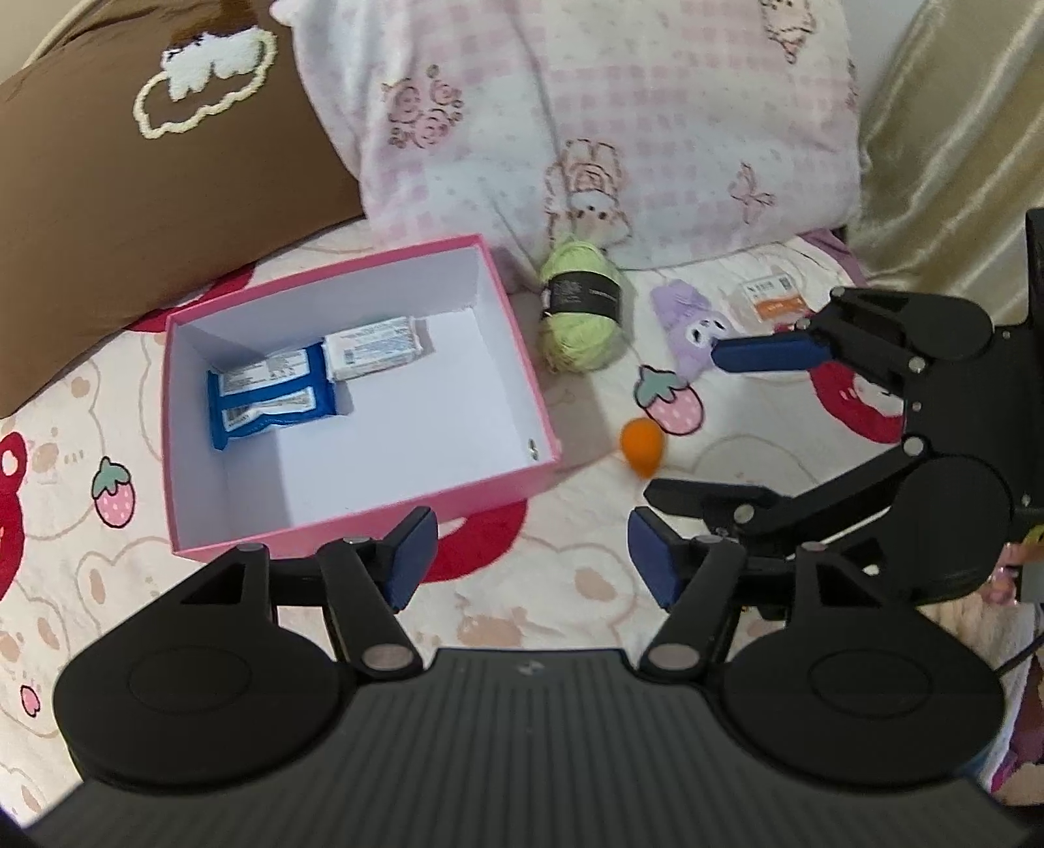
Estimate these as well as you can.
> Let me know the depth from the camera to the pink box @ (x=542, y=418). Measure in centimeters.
33.5cm
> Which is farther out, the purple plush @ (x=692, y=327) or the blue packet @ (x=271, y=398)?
the purple plush
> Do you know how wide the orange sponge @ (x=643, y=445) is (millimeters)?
43mm
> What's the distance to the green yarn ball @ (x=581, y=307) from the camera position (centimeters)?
42.2cm
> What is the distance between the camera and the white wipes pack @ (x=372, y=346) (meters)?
0.430m
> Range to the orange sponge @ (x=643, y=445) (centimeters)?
42.1cm
